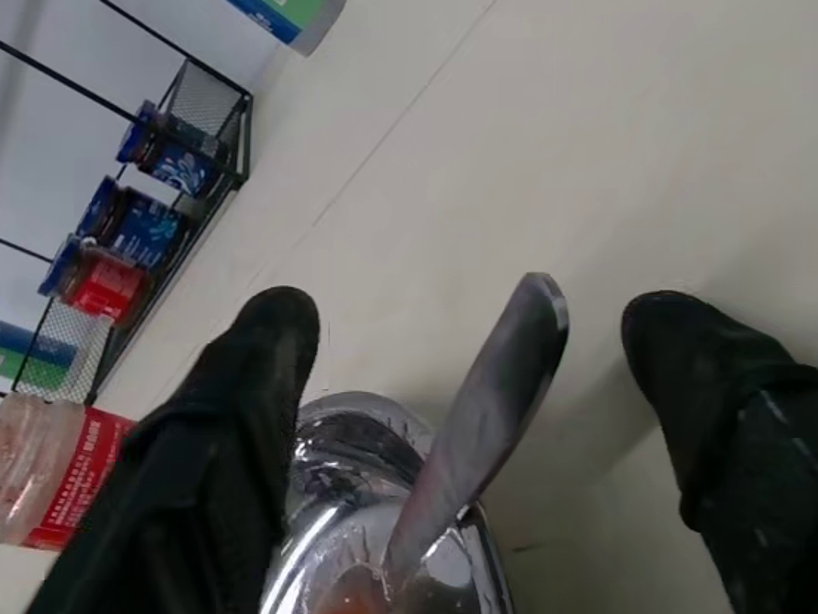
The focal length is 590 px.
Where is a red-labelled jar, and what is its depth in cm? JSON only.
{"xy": [92, 280], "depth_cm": 51.0}
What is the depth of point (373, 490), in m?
0.142
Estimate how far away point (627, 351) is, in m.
0.098
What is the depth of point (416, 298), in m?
0.187
